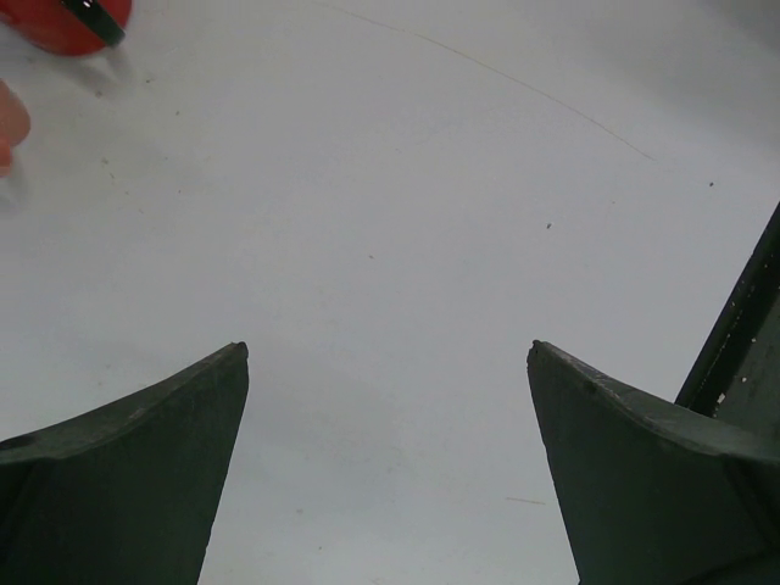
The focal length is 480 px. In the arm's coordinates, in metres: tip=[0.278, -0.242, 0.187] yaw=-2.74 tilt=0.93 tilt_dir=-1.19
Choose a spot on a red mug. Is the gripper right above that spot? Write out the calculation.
Red mug: pixel (66, 27)
Spot straight below the gripper: (387, 333)
Offset right in the picture ≈ -0.191 m
Offset up in the picture ≈ 0.188 m
Picture right, in the arm's axes = (cos(yaw), sin(yaw)) = (cos(-2.74), sin(-2.74)) = (-0.920, -0.391)
Picture up, in the arm's axes = (-sin(yaw), cos(yaw)) = (0.391, -0.920)
Move = offset right * picture right + offset up * picture up = -0.191 * (-0.920, -0.391) + 0.188 * (0.391, -0.920) = (0.249, -0.098) m
Target = tip + move = (0.278, -0.242) + (0.249, -0.098) = (0.527, -0.340) m
Length of the move = sqrt(0.249^2 + (-0.098)^2) = 0.268 m
Lined up (within 0.02 m)? 0.268 >= 0.02, so no
